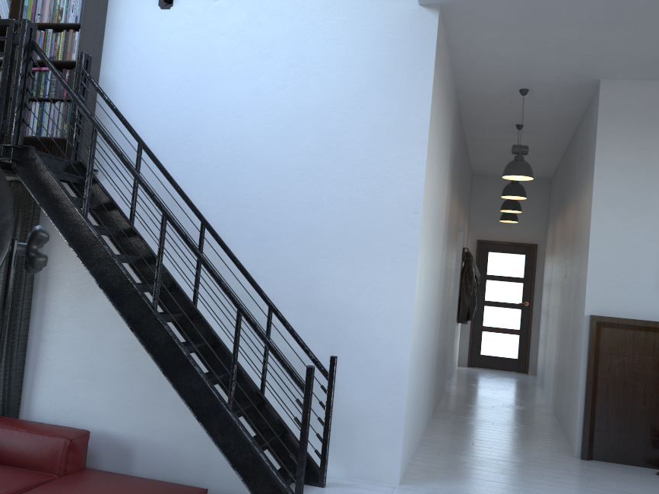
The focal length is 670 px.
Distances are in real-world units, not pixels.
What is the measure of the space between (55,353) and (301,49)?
9.73 feet

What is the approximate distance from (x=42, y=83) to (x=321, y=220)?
2.38m

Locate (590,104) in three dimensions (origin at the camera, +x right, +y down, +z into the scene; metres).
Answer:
(2.54, -1.39, 6.47)

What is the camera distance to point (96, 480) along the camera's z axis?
452 centimetres

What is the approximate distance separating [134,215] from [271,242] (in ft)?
3.26

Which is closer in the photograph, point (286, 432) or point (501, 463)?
point (286, 432)

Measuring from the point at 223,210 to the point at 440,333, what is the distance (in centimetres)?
314

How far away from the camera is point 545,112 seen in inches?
282

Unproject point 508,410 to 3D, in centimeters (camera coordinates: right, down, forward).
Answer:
(206, 187, 775)

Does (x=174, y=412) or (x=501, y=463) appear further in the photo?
(x=501, y=463)

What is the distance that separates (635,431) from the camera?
5647 millimetres

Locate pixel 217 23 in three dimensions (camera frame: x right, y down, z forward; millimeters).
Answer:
(-844, -1687, 5066)

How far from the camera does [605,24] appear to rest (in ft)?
15.5

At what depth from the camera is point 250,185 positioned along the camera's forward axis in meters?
4.92

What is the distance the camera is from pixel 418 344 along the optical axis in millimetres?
5049

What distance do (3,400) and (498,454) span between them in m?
3.95

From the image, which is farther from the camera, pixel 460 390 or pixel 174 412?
pixel 460 390

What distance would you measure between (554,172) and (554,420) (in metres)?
4.57

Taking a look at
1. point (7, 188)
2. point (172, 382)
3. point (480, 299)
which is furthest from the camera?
point (480, 299)

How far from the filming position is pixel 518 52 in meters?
5.46

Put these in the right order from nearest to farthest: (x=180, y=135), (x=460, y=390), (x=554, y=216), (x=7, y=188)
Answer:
(x=7, y=188), (x=180, y=135), (x=460, y=390), (x=554, y=216)

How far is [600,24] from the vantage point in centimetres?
473

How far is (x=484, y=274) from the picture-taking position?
1158cm
